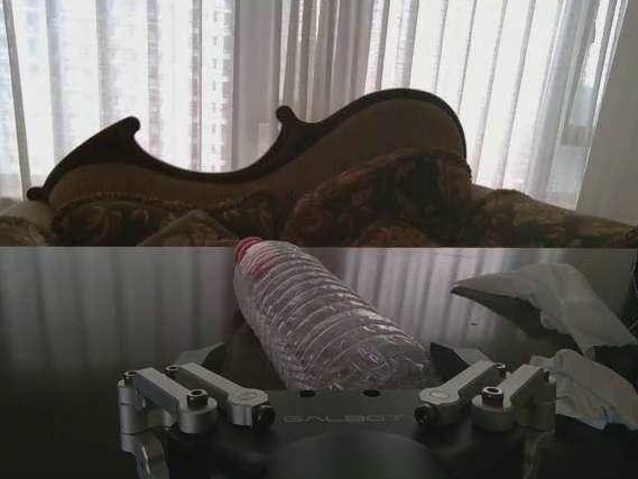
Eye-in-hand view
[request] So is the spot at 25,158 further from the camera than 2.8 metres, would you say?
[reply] No
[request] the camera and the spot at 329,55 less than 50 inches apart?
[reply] No
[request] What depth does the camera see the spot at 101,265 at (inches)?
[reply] It's about 15.9 inches away.
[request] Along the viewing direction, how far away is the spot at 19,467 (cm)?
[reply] Approximately 17.0 centimetres.
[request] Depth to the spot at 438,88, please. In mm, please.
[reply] It's roughly 2446 millimetres from the lens.
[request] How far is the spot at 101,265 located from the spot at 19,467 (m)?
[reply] roughly 0.257 metres
